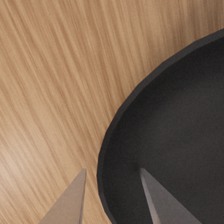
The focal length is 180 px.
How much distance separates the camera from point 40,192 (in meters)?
0.146

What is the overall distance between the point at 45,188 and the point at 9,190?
3.1 cm

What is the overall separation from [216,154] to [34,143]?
13.2 centimetres

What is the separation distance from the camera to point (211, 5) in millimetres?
99

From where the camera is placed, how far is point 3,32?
10.0cm

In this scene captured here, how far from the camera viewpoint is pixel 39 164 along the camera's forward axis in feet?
0.444

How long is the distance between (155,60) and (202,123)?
2.04 inches

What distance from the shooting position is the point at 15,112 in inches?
4.67

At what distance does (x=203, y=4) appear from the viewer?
0.325 ft

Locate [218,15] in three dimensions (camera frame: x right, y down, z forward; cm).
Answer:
(5.8, -5.3, 10.1)

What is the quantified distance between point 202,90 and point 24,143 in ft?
0.416

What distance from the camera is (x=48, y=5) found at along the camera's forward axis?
96 millimetres

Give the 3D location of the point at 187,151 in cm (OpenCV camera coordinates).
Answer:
(5.3, 2.8, 12.9)

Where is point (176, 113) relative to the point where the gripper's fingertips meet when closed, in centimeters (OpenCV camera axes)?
(4.1, -4.0, -0.6)

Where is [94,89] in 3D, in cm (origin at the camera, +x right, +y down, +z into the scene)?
(-1.1, -1.5, 11.4)

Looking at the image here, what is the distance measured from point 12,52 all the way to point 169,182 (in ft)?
0.468

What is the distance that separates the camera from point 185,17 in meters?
0.101

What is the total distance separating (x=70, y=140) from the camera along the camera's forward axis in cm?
12.8

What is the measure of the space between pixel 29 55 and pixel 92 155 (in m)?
0.081
